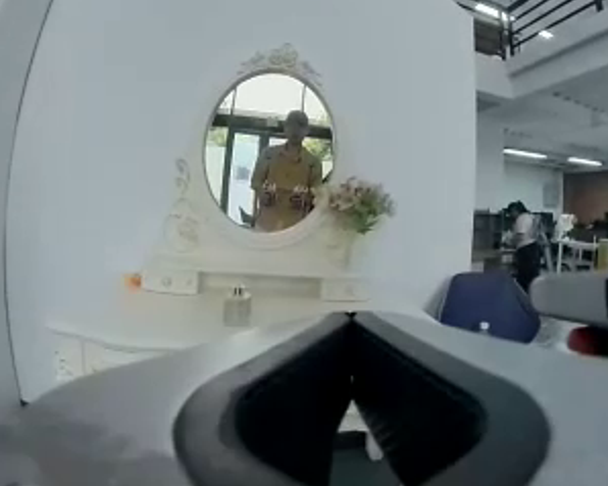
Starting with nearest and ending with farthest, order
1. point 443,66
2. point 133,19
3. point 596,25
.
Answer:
point 133,19, point 443,66, point 596,25

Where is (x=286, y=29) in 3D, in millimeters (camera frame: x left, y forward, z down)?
(79, 925, -752)

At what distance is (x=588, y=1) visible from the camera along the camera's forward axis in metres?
1.629

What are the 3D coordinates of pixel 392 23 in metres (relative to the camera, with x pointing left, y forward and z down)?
(-0.352, 0.988, -0.868)

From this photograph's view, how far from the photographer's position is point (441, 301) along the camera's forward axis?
1.168 metres

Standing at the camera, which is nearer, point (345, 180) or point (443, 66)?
point (345, 180)

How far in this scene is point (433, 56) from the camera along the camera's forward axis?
105.0 centimetres

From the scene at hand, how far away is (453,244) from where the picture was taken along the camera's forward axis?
121.8cm

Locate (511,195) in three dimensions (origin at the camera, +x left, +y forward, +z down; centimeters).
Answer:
(-355.7, 461.9, -65.8)

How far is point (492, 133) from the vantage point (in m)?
3.405

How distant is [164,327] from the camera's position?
957 mm

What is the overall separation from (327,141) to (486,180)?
133.23 inches

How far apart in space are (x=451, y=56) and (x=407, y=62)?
0.834 feet

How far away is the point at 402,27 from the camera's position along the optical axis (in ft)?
3.277

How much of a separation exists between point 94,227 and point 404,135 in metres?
1.165

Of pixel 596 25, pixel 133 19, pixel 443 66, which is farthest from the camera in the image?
pixel 596 25

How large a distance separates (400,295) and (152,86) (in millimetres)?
1169

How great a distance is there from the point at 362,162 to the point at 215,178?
1.690 ft

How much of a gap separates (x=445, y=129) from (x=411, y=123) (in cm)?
17.5

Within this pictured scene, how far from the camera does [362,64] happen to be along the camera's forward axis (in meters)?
0.993

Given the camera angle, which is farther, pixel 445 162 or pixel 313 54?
pixel 445 162

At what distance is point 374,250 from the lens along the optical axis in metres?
1.126
